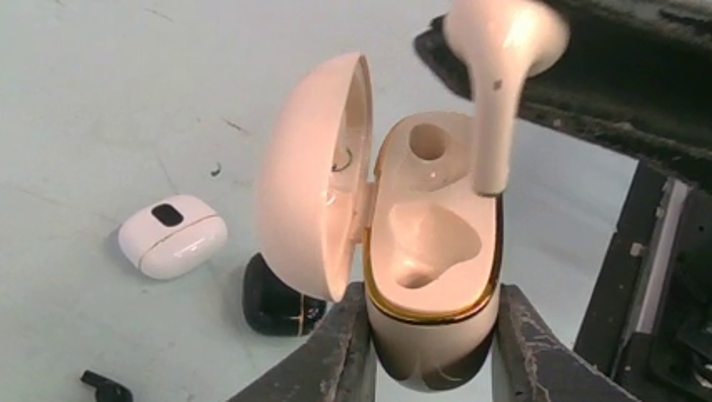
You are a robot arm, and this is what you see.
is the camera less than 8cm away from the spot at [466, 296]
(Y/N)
N

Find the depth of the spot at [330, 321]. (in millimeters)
123mm, roughly.

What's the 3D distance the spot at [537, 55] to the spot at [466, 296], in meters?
Just about 0.038m.

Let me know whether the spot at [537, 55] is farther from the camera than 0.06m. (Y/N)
Y

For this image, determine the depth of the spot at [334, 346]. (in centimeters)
I'd say 10.8cm.

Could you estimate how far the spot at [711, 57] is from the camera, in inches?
It's 3.9in away.

